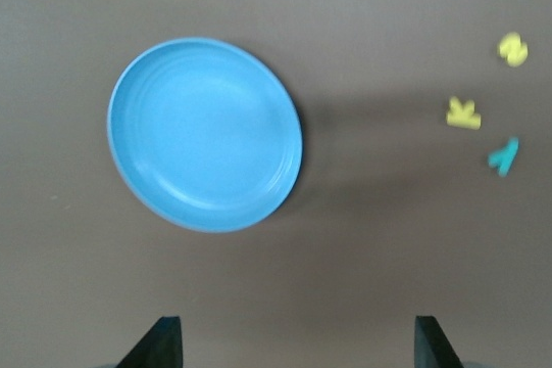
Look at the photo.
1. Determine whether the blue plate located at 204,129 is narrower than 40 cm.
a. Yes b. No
a.
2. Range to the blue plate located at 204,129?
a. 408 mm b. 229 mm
a.
